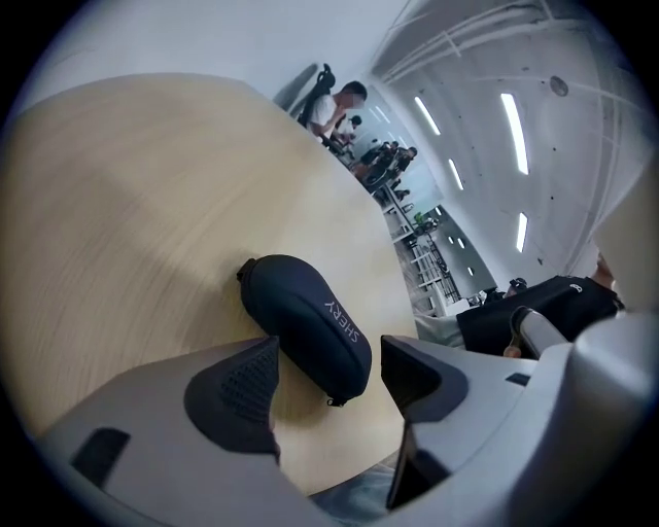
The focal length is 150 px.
does the case exceed 2.4 inches in distance from the camera
(Y/N)
It may not be in the frame, in which case answer "n/a".

Y

What's the distance from my viewpoint to pixel [197, 212]? A rough figure will do. Spell it out.

Five inches

Pixel [445, 287] or pixel [360, 324], farther from camera?

Pixel [445, 287]

